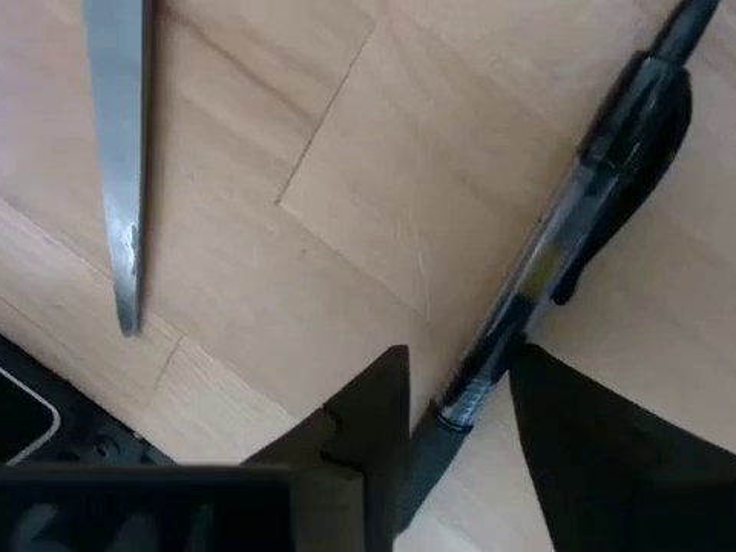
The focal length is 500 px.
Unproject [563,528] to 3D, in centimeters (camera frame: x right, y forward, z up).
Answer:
(3.1, 7.5, -4.0)

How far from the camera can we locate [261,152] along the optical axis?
4.24 inches

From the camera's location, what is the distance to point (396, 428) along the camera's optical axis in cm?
7.9

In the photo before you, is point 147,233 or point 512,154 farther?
point 147,233

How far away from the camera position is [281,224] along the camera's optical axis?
0.372ft

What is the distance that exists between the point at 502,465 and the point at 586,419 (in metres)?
0.062

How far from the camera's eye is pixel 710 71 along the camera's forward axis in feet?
0.253

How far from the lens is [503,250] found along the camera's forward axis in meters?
0.104

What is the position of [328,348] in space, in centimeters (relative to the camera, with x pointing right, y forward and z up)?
(-0.9, 12.3, -1.8)

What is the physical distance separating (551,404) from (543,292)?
0.022 meters

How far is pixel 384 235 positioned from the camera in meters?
0.109

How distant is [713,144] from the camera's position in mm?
81

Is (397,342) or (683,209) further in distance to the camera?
(397,342)

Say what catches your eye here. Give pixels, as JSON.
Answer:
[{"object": "clear barrel", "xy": [565, 247]}]

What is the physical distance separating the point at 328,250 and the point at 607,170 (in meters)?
0.060

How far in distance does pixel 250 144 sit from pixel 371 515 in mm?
78

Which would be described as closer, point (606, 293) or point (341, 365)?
point (606, 293)

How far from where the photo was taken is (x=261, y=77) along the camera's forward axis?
0.335 feet
